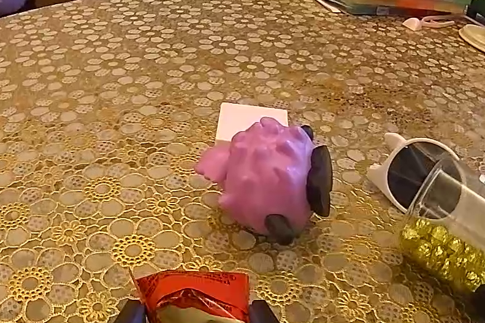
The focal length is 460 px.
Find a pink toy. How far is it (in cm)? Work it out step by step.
Location: (273, 178)
Edge pixels: (240, 132), (307, 223)
Size in pixels = √((307 - 240)² + (223 - 132)²) = 113 px
True size ≈ 5.0 cm
Distance = focal length · true size / size in pixels = 460 · 5.0 / 113 = 20.4 cm
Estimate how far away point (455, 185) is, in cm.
18.2
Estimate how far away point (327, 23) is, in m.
0.438
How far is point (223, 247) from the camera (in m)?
0.210
